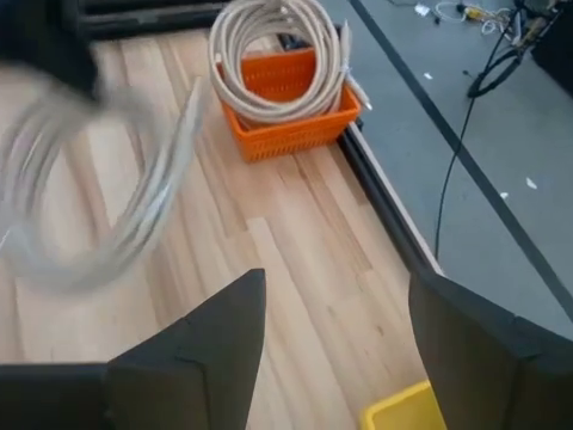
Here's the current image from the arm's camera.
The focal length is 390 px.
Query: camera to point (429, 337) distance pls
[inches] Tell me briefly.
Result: Point (429, 337) lies at roughly 3.6 in from the camera.
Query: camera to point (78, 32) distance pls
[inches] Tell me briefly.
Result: Point (78, 32) lies at roughly 8.9 in from the camera.
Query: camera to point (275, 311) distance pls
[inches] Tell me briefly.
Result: Point (275, 311) lies at roughly 15.7 in from the camera.
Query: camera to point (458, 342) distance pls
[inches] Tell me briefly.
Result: Point (458, 342) lies at roughly 3.0 in from the camera.
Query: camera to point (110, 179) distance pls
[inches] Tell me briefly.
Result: Point (110, 179) lies at roughly 17.6 in from the camera.
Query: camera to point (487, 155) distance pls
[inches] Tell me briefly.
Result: Point (487, 155) lies at roughly 66.9 in from the camera.
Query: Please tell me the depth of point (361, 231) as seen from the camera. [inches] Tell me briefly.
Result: Measured from the camera, point (361, 231) is 18.1 in away.
